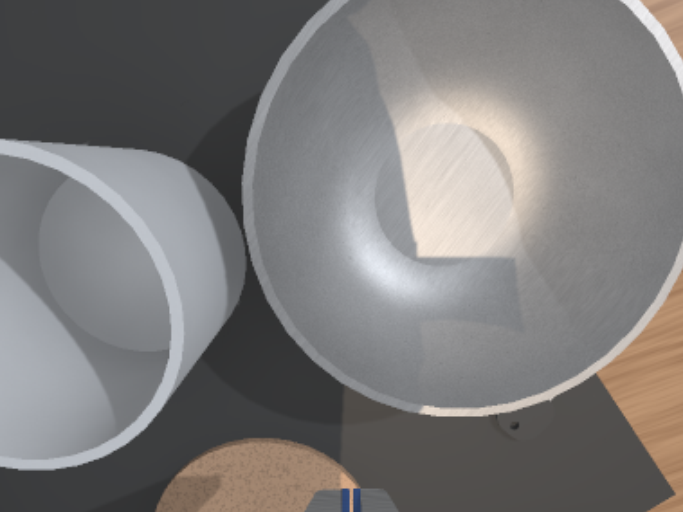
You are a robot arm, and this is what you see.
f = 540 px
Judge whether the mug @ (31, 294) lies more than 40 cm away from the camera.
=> No.
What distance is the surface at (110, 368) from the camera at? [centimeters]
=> 19 cm.
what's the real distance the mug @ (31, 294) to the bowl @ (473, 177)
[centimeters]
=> 17 cm.
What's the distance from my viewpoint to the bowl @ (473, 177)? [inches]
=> 8 in.
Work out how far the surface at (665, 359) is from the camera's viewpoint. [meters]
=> 0.22 m.
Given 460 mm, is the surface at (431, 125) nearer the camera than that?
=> Yes.
